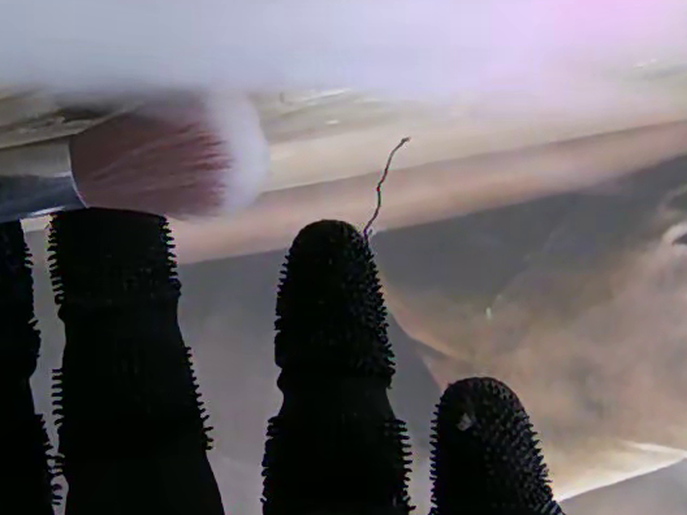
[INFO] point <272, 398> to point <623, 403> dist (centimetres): 18
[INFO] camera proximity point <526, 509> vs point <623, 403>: point <526, 509>
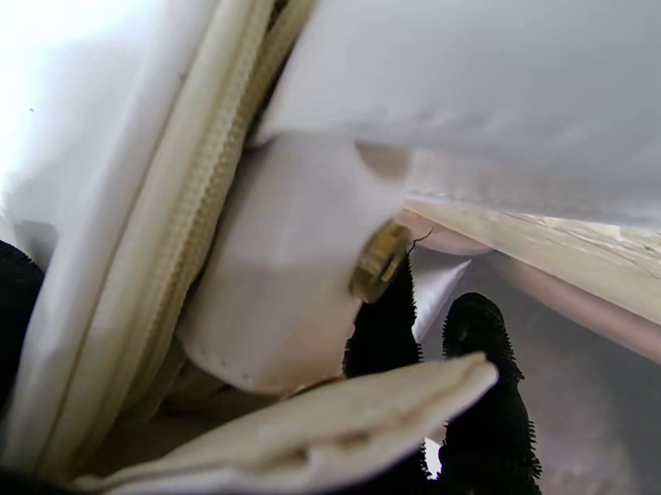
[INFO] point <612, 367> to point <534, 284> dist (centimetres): 10
